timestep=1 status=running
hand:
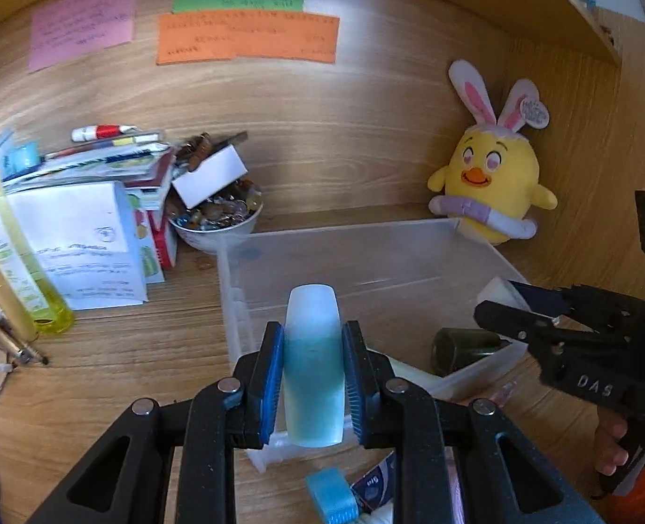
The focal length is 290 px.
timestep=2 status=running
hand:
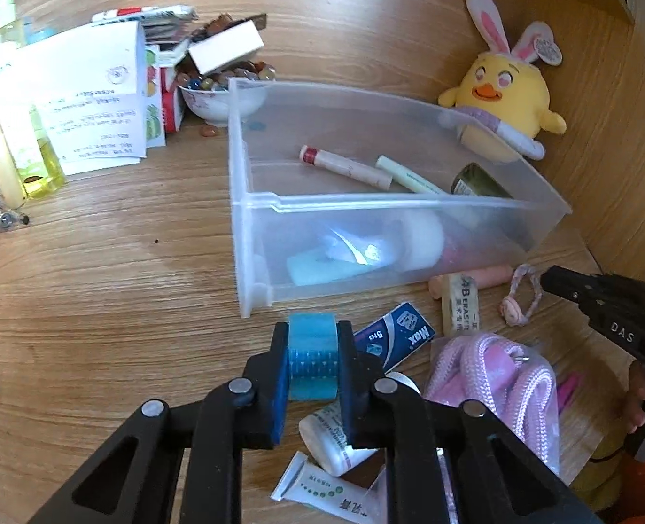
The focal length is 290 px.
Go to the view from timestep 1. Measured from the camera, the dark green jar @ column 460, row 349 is nineteen centimetres away.
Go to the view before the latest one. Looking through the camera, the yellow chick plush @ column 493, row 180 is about thirty-three centimetres away.
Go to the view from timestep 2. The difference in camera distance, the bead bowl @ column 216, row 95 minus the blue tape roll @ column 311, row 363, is thirteen centimetres.
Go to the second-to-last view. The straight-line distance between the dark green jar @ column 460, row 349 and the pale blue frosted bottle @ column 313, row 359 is fourteen centimetres.
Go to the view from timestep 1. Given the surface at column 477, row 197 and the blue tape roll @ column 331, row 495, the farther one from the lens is the surface at column 477, row 197.
